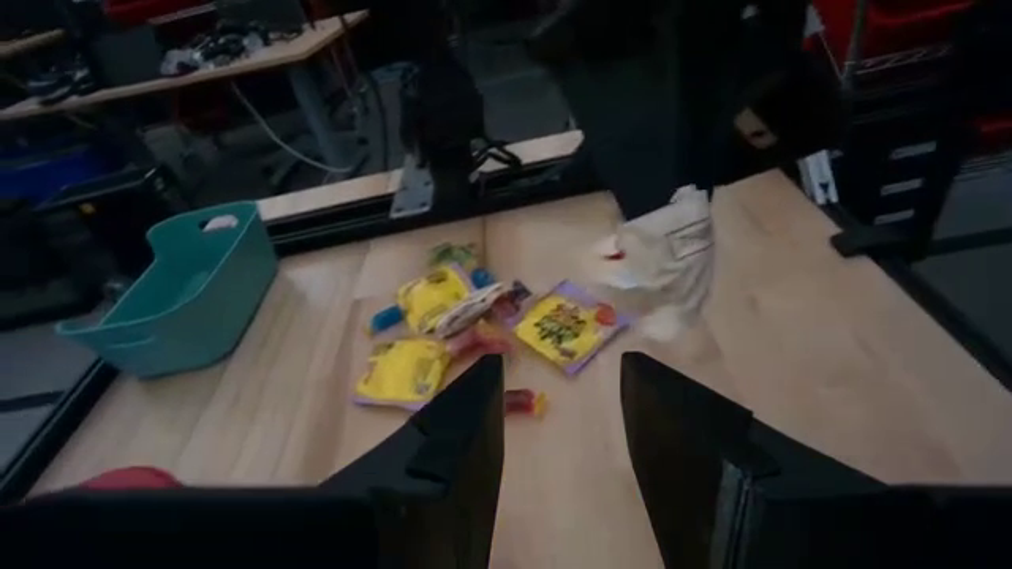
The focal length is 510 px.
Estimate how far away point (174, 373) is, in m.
0.502
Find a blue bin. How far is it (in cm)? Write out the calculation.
Pixel: (174, 324)
Edge pixels: (116, 366), (260, 219)
Apparent size = √((260 − 116)² + (366 − 219)²) = 206 px
Real size ≈ 19.8 cm
Distance from the camera = focal length × real size ÷ apparent size = 510 × 19.8 ÷ 206 = 49.0 cm
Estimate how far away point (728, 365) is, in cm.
37.3
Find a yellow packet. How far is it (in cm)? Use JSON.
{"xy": [408, 362], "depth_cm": 42.5}
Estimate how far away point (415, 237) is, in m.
0.608
